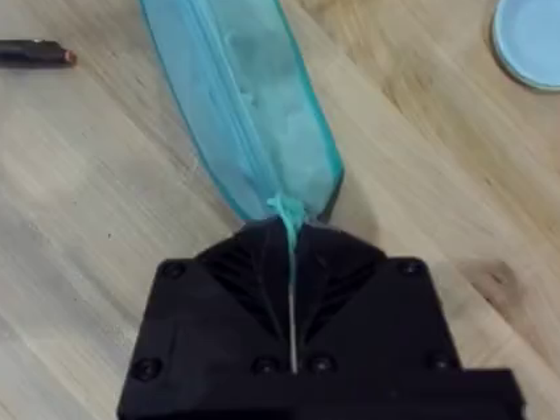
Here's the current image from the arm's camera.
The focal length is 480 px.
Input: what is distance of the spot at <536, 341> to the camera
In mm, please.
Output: 317 mm.
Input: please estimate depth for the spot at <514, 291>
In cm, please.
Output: 32 cm.
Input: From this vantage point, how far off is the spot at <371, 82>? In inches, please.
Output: 13 in.
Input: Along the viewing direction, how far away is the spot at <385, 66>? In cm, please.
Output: 32 cm.
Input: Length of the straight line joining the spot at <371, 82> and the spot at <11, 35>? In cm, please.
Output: 24 cm.
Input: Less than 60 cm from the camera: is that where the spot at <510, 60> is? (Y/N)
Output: Y.
